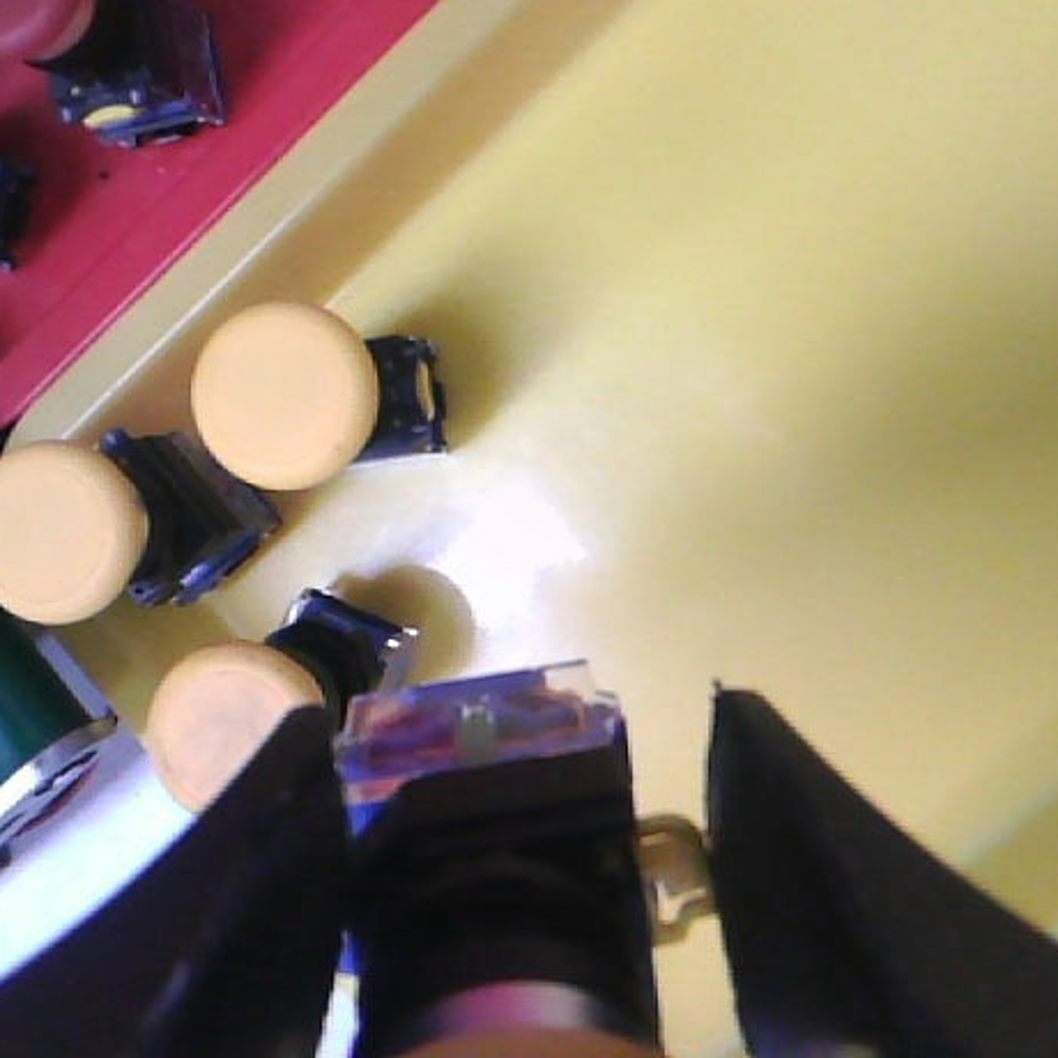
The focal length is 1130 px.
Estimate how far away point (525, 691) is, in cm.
12.4
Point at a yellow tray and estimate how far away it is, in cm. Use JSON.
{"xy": [831, 274], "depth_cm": 28.3}
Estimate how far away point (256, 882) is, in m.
0.081
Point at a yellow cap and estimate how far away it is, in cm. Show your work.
Pixel: (284, 385)
Edges: (192, 396), (378, 396)
Apparent span = 378 − 192 = 186 px
Real span ≈ 3.8 cm
Distance from the camera = focal length × real span / apparent span = 1130 × 3.8 / 186 = 23.1 cm
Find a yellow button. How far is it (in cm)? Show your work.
Pixel: (224, 700)
Edges: (155, 767), (282, 653)
Apparent span = √((282 − 155)² + (767 − 653)²) = 171 px
Real span ≈ 3.5 cm
Distance from the camera = focal length × real span / apparent span = 1130 × 3.5 / 171 = 23.1 cm
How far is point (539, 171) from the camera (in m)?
0.296
